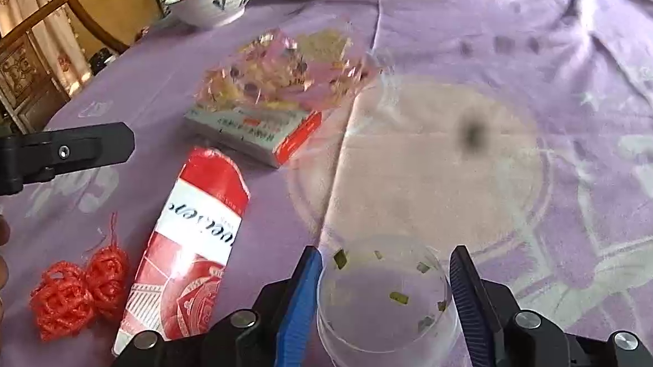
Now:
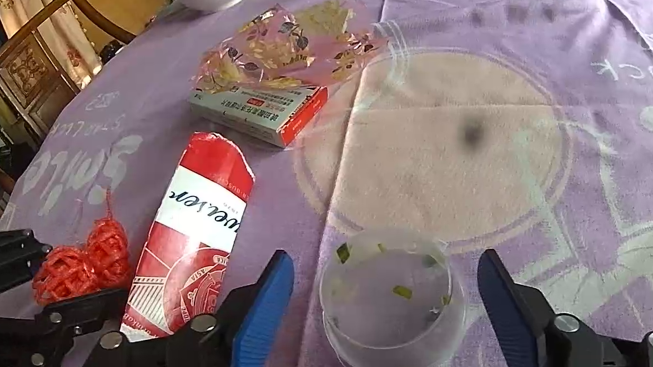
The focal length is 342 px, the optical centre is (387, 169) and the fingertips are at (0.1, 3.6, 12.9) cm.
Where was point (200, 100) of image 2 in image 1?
[197, 116]
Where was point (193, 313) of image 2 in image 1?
[188, 322]
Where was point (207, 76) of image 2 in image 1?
[209, 95]
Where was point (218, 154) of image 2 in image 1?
[216, 170]
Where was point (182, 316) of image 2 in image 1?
[179, 325]
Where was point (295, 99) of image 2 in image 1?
[291, 121]
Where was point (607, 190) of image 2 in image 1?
[585, 213]
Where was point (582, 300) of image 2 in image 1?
[561, 314]
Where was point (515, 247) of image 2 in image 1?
[497, 266]
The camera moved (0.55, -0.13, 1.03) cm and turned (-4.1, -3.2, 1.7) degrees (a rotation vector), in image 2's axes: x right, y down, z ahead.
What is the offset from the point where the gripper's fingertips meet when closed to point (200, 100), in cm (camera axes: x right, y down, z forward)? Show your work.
In image 1: (197, 116)
Lens distortion: noticeable, but triangulation still works here
Corrected for the turn = (197, 116) rotated by (4.1, 3.2, -1.7) degrees = (217, 98)
Disparity in x = 217 - 200 = 17 px
Pixels from centre = 217 - 387 = -170 px
Depth = (focal length * move right - pixels from centre * move ahead) / disparity = (342 * 0.55 - (-170) * 1.03) / 17 = (188.1 - (-175.1)) / 17 = 363.2 / 17 = 21.4 cm
Right of the camera ~ -13.3 cm
Down from the camera ~ -4.9 cm
Offset = (right, down, depth) - fingertips = (-13.3, -4.9, 21.4) - (0.1, 3.6, 12.9) = (-13.4, -8.5, 8.5) cm
Between the fingers? no
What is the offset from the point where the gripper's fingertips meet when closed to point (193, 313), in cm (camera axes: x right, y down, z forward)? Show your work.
In image 1: (188, 322)
Lens distortion: noticeable, but triangulation still works here
Corrected for the turn = (188, 322) rotated by (4.1, 3.2, -1.7) degrees = (222, 295)
Disparity in x = 222 - 193 = 29 px
Pixels from centre = 222 - 387 = -165 px
Depth = (focal length * move right - pixels from centre * move ahead) / disparity = (342 * 0.55 - (-165) * 1.03) / 29 = (188.1 - (-169.95)) / 29 = 358.05 / 29 = 12.3 cm
Right of the camera ~ -8.5 cm
Down from the camera ~ 6.3 cm
Offset = (right, down, depth) - fingertips = (-8.5, 6.3, 12.3) - (0.1, 3.6, 12.9) = (-8.6, 2.7, -0.6) cm
Between the fingers? no
